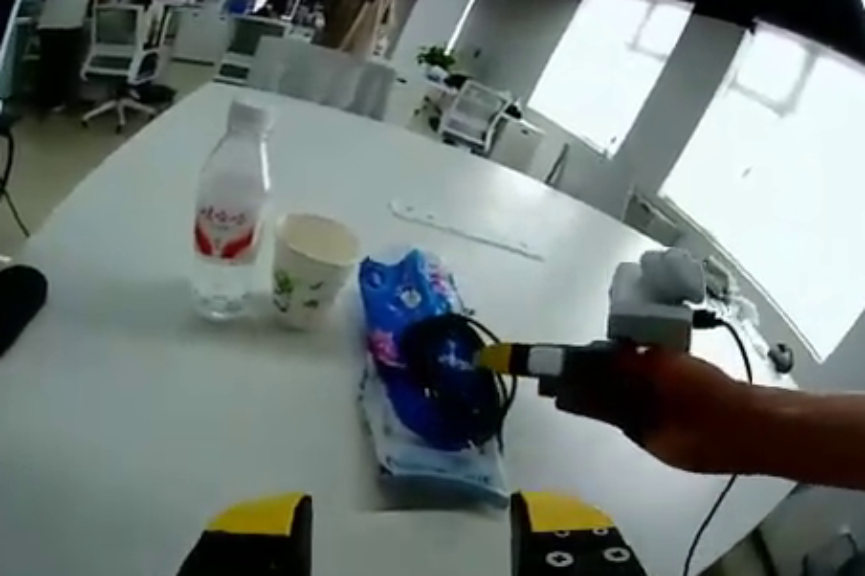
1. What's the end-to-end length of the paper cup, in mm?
About 94 millimetres.
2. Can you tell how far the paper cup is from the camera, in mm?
About 299 millimetres.
